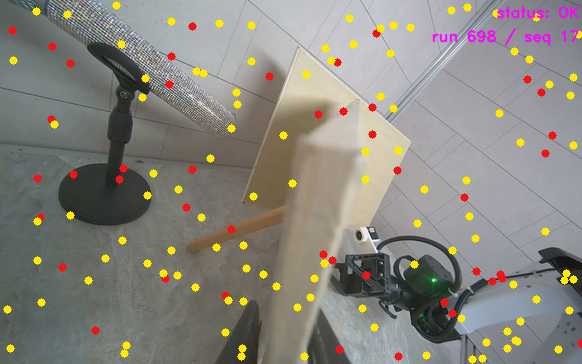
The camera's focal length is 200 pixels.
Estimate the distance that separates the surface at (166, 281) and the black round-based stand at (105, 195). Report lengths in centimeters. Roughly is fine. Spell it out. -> Sixteen centimetres
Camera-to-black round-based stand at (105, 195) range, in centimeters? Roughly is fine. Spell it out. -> Thirty-one centimetres
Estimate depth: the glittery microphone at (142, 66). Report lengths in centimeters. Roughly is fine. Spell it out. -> Twenty-one centimetres
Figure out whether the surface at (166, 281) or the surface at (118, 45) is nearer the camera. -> The surface at (118, 45)
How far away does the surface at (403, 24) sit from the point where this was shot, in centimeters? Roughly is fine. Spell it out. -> Fifty-four centimetres
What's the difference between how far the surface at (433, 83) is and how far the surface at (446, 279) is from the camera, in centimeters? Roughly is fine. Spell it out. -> Thirty-six centimetres
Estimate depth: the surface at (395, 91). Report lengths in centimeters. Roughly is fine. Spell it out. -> Seventy-four centimetres
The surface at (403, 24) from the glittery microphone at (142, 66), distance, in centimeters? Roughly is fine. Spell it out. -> Sixty-three centimetres
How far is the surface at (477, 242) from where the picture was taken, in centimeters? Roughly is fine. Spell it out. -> Sixty-eight centimetres
